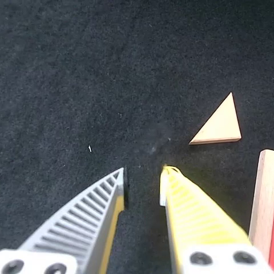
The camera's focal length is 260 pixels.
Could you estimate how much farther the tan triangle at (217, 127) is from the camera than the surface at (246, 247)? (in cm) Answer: 10 cm
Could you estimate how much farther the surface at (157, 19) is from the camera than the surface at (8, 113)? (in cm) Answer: 3 cm
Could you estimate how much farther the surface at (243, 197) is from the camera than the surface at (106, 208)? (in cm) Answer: 6 cm
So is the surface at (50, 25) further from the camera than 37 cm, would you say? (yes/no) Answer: No
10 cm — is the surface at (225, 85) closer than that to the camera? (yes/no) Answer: No
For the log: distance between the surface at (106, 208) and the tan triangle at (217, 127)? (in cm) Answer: 10 cm
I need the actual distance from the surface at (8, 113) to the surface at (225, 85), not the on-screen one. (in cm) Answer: 15 cm
